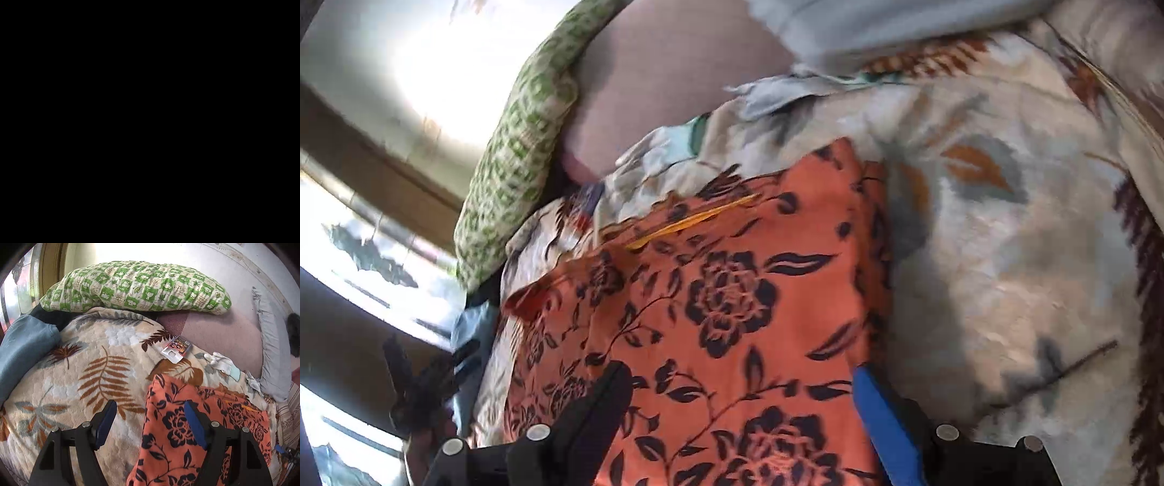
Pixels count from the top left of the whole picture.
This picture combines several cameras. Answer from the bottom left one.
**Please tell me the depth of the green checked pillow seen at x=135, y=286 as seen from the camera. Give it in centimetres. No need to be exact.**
25 centimetres

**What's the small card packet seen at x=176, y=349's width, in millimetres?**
60 millimetres

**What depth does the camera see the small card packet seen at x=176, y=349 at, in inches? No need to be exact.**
13 inches

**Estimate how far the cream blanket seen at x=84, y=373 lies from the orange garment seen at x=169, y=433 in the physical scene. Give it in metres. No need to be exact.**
0.20 metres

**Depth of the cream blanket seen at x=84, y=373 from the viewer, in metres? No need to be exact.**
0.22 metres

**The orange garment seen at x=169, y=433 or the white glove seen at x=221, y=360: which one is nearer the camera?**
the orange garment

